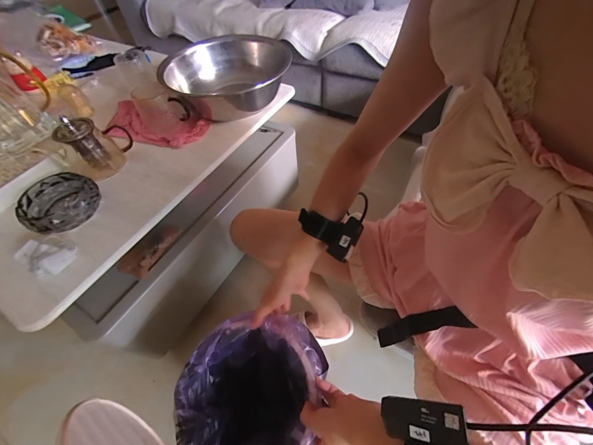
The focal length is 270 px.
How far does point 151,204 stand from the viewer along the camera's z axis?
0.513 meters

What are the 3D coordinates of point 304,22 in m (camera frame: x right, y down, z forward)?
(0.035, -0.953, 1.267)

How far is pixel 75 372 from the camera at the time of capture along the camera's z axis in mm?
758

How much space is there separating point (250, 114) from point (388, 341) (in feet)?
1.907

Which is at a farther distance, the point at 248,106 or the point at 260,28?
the point at 260,28

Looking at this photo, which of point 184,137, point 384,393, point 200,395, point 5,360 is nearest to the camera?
point 200,395

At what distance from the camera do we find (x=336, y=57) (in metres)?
1.148

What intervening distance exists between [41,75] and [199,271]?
0.790m

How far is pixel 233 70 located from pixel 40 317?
2.386 ft

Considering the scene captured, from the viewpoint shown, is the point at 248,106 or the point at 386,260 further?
the point at 248,106

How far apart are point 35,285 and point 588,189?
2.175ft

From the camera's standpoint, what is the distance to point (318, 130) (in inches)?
55.85

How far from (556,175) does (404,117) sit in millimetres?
178

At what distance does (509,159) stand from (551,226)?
0.059 metres

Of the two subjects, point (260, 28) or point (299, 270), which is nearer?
point (299, 270)

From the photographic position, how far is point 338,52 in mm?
1145

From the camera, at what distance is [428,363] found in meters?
0.446

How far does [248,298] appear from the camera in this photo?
88.5 cm

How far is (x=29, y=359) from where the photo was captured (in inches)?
33.22

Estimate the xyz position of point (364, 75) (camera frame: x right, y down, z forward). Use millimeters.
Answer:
(286, -621, 1126)

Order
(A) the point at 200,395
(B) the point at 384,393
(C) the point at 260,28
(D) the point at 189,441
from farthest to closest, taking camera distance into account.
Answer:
(C) the point at 260,28 → (B) the point at 384,393 → (A) the point at 200,395 → (D) the point at 189,441

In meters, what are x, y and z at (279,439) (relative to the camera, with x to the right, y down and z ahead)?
(-0.027, 0.345, 0.422)

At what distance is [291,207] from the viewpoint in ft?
4.428
